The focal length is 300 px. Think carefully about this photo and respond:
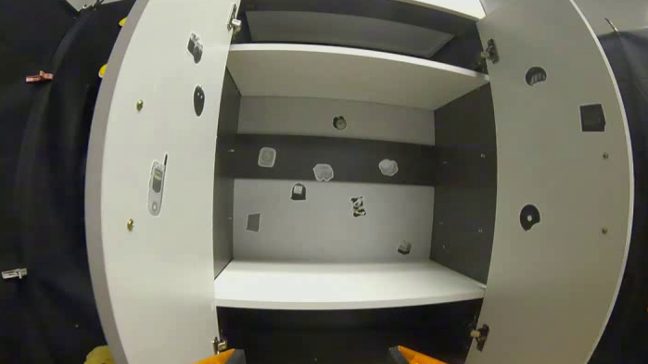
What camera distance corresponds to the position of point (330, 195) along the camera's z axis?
66.3cm

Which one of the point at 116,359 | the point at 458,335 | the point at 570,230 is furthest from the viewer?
the point at 458,335

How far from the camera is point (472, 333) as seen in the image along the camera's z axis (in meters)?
0.400

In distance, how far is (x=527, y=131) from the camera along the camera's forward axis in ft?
1.159

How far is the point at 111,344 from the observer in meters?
0.139

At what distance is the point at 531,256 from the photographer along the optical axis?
0.320 metres

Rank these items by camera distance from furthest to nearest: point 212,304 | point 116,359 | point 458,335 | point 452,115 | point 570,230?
point 452,115 → point 458,335 → point 212,304 → point 570,230 → point 116,359

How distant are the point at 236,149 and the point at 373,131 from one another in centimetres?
31.8

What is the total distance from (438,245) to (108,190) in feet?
2.098

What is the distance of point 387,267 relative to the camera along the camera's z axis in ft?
1.917

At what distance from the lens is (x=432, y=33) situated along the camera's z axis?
57.4 cm

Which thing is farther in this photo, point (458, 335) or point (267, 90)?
point (267, 90)

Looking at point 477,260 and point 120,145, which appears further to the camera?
point 477,260

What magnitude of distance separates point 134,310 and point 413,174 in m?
0.642

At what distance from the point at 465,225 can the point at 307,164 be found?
0.369 meters

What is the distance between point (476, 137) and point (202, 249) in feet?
1.681

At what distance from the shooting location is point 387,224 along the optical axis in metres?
0.671

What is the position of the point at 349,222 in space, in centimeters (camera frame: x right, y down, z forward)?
(5.9, 10.4, 66.3)

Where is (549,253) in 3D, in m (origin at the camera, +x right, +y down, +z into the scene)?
(0.290, 0.093, 0.288)

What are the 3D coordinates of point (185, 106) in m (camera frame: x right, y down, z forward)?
(-0.144, -0.095, 0.280)

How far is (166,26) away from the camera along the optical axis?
198mm

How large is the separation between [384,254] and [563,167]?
469 millimetres

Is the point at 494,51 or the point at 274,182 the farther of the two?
the point at 274,182
